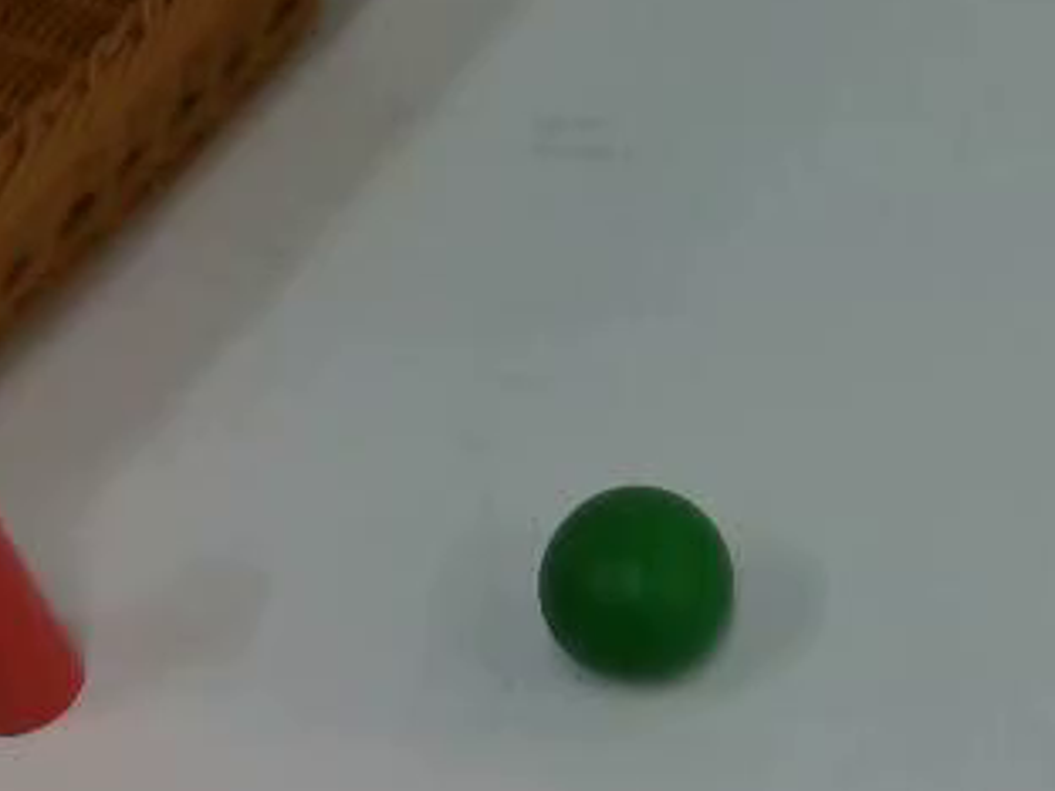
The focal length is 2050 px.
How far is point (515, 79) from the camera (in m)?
0.632
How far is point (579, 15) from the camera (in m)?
0.652
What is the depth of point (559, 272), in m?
0.574
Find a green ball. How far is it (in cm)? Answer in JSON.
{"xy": [634, 572], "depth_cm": 45.7}
